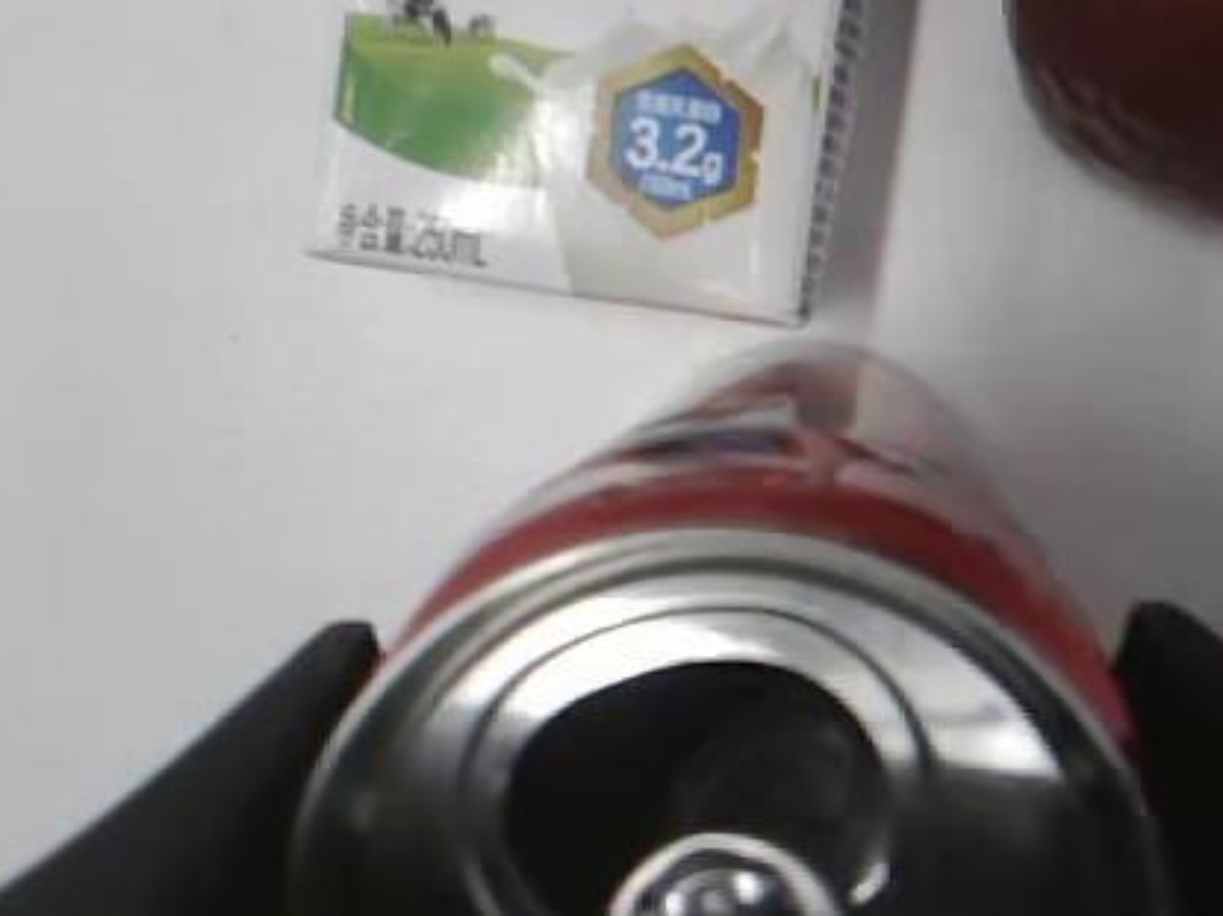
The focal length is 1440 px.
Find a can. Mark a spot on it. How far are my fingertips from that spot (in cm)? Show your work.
Where the fingertips would meet: pixel (755, 735), depth ≈ 12.1 cm
Can: pixel (726, 852), depth ≈ 8.3 cm
Ahead = object depth − fingertip depth = 8.3 − 12.1 = -3.8 cm
Right of the fingertips ≈ -0.1 cm
Down from the fingertips ≈ -0.1 cm
Distance = √(ahead² + right² + down²) = √((-3.8)² + (-0.1)² + (-0.1)²) = 3.8 cm
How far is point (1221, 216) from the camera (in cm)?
18.6
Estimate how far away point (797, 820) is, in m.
0.09
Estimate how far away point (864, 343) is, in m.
0.21
